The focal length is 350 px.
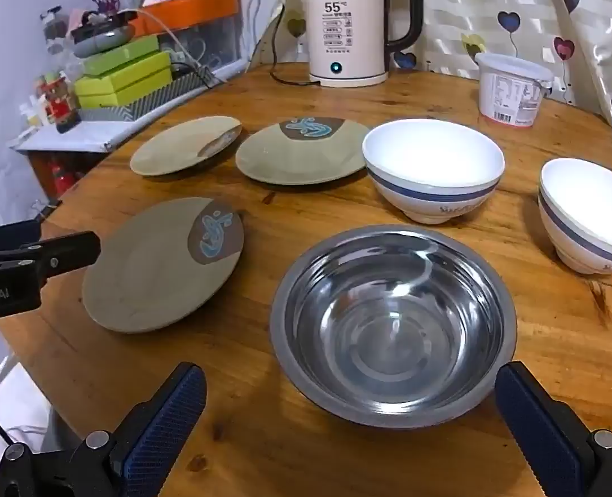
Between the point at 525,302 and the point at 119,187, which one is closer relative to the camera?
the point at 525,302

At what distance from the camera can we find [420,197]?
224 mm

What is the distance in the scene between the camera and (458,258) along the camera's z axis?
197mm

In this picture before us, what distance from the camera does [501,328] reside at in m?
0.156

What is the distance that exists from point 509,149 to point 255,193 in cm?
30.6

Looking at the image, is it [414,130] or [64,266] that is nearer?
[64,266]

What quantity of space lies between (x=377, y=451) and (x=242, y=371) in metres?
0.093

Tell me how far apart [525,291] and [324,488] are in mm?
188

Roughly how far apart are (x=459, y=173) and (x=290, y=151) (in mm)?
187

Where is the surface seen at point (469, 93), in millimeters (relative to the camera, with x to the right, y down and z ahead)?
(275, -275, 511)

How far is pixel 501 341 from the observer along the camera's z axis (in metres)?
0.149

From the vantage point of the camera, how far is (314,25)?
50.3cm

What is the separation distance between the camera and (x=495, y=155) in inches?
9.44

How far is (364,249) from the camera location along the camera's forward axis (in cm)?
21.5

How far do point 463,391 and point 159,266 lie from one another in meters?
0.244

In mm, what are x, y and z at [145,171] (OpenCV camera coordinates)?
(-197, -95, 384)

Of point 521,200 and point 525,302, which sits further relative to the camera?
point 521,200

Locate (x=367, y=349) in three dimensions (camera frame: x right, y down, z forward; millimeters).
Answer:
(36, 60, 197)

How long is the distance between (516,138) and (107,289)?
0.494 metres

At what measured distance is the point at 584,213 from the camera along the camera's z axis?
0.728 ft

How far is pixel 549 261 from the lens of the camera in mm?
227

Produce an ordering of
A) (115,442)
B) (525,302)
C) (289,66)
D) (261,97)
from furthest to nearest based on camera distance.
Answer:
(289,66) > (261,97) > (525,302) > (115,442)

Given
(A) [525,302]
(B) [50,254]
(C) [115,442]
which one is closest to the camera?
(C) [115,442]
